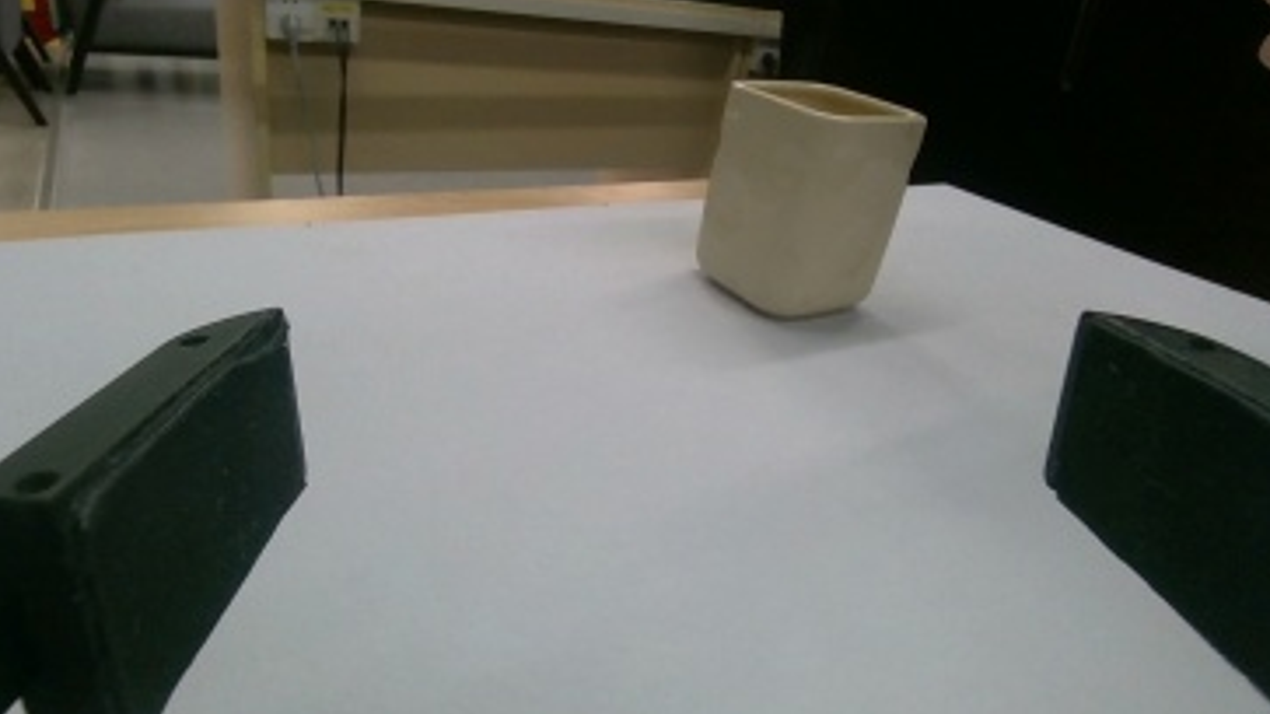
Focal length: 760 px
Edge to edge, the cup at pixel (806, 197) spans 9.8 centimetres.
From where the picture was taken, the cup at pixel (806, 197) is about 36.2 centimetres away.
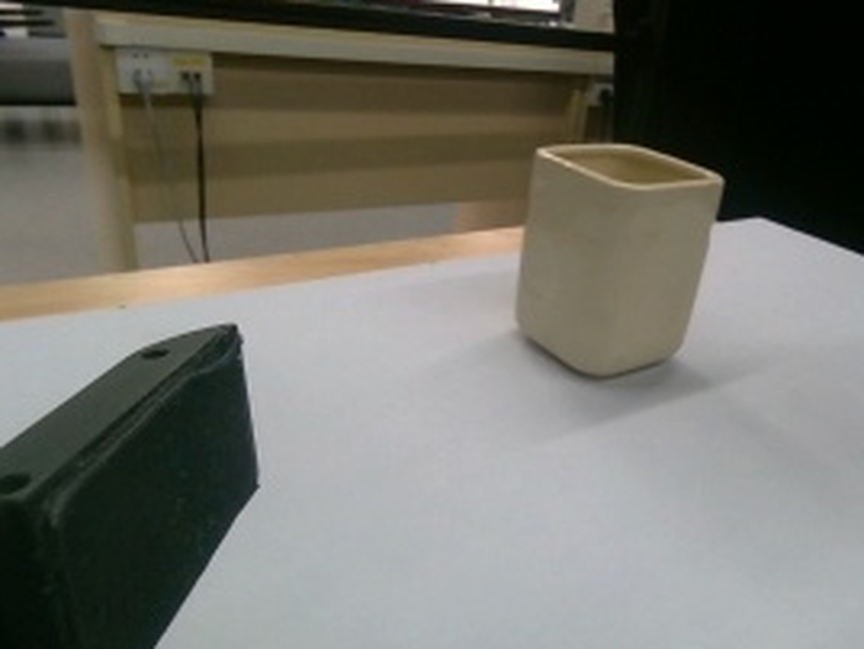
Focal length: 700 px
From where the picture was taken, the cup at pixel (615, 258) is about 33.9 centimetres away.
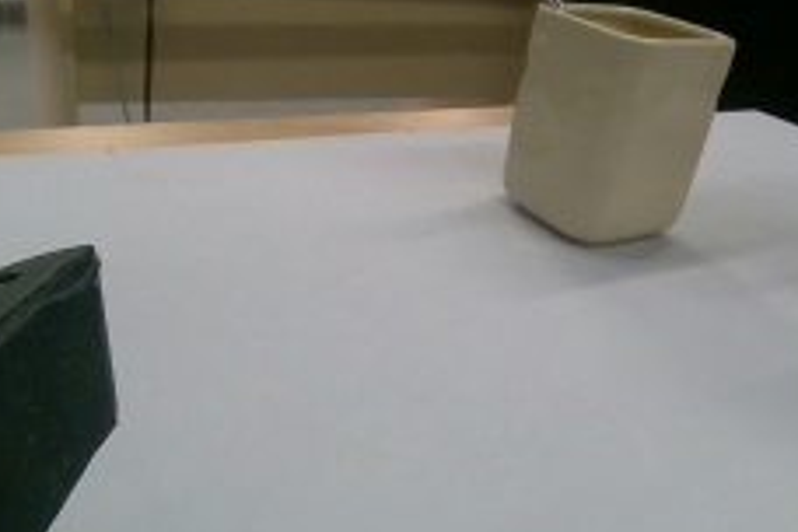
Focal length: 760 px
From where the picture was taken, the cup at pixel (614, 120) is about 35.7 centimetres away.
